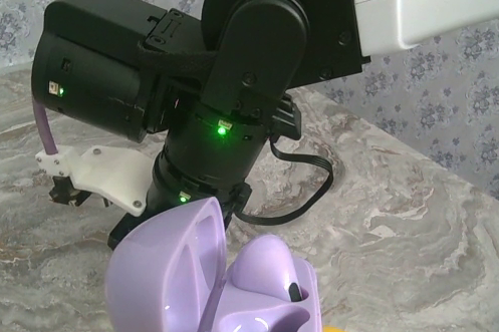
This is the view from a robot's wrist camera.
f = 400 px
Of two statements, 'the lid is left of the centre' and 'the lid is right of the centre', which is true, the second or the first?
the first
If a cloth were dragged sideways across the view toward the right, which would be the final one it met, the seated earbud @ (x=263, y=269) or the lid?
the seated earbud
